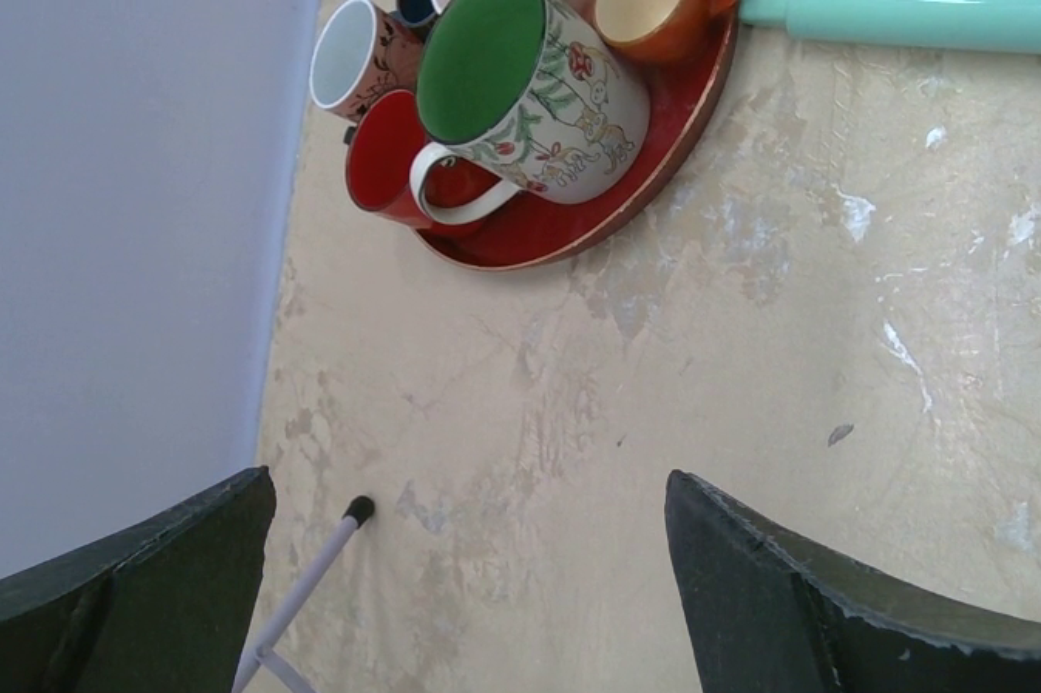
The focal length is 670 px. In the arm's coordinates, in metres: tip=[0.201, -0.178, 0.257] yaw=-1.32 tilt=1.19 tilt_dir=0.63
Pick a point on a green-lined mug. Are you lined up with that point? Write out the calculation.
Green-lined mug: pixel (533, 104)
Where the gripper would land if lowered straight down: (824, 498)
Offset right in the picture: about -0.095 m
Offset up in the picture: about 0.205 m
Picture right, in the arm's axes = (cos(yaw), sin(yaw)) = (cos(-1.32), sin(-1.32)) = (0.248, -0.969)
Picture up, in the arm's axes = (-sin(yaw), cos(yaw)) = (0.969, 0.248)
Move = offset right * picture right + offset up * picture up = -0.095 * (0.248, -0.969) + 0.205 * (0.969, 0.248) = (0.175, 0.143) m
Target = tip + move = (0.201, -0.178) + (0.175, 0.143) = (0.376, -0.035) m
Distance to move = sqrt(0.175^2 + 0.143^2) = 0.226 m
Lined up (within 0.02 m)? 0.226 >= 0.02, so no
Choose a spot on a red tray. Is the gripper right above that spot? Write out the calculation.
Red tray: pixel (536, 232)
Where the gripper would land if lowered straight down: (824, 498)
Offset right in the picture: about -0.172 m
Offset up in the picture: about 0.186 m
Picture right, in the arm's axes = (cos(yaw), sin(yaw)) = (cos(-1.32), sin(-1.32)) = (0.248, -0.969)
Picture up, in the arm's axes = (-sin(yaw), cos(yaw)) = (0.969, 0.248)
Move = offset right * picture right + offset up * picture up = -0.172 * (0.248, -0.969) + 0.186 * (0.969, 0.248) = (0.138, 0.213) m
Target = tip + move = (0.201, -0.178) + (0.138, 0.213) = (0.339, 0.035) m
Distance to move = sqrt(0.138^2 + 0.213^2) = 0.254 m
Lined up (within 0.02 m)? 0.254 >= 0.02, so no
